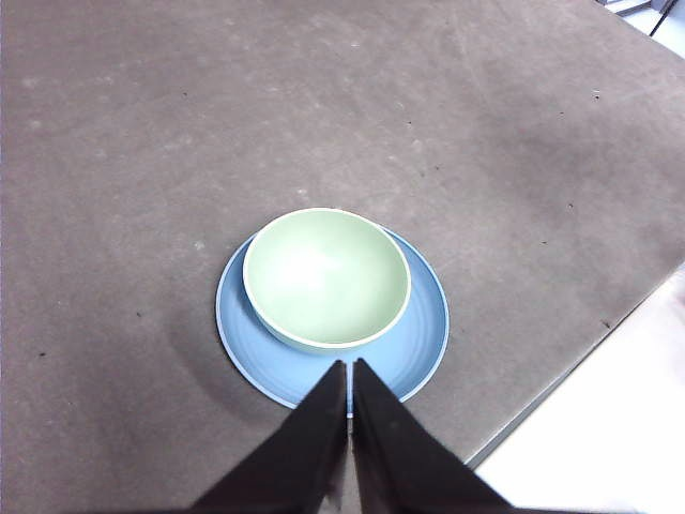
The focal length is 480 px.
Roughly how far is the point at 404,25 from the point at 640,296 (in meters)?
0.517

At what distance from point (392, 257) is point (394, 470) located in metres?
0.369

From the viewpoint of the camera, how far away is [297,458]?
0.257 ft

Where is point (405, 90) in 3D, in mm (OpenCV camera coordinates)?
(73, -225, 656)

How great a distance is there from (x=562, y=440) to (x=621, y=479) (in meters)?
0.053

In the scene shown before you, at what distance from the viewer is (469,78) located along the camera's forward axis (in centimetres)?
70.2

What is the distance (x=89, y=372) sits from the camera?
37.1cm

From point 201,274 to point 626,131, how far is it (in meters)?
0.619

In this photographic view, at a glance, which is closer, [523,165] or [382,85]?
[523,165]

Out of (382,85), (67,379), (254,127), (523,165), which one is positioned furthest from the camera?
(382,85)

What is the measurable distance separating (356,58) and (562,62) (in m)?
0.342

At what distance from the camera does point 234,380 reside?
0.389m

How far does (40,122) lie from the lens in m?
0.508

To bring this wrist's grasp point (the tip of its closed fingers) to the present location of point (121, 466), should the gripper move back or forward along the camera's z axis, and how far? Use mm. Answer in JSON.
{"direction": "forward", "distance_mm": 215}

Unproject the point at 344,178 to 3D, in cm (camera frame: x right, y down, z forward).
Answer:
(-0.7, -8.8, 53.9)

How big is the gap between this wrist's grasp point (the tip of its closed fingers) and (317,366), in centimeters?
29.1

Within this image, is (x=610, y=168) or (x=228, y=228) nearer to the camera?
(x=228, y=228)

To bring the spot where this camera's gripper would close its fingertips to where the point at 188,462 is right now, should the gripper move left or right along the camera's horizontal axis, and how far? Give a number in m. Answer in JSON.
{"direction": "left", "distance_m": 0.116}

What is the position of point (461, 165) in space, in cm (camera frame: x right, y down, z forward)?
(13.4, -11.1, 58.6)

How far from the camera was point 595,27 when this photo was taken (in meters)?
0.873

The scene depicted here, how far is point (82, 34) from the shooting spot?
604mm

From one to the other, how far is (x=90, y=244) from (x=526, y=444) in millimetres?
412

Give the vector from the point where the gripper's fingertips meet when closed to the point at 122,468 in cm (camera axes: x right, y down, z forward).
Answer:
(-15.9, 11.6, 21.5)

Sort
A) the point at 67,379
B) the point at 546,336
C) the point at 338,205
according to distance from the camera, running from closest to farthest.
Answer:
1. the point at 67,379
2. the point at 546,336
3. the point at 338,205

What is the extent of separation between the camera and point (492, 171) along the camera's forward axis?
0.590m

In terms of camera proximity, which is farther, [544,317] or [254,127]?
[254,127]

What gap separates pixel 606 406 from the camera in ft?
1.422
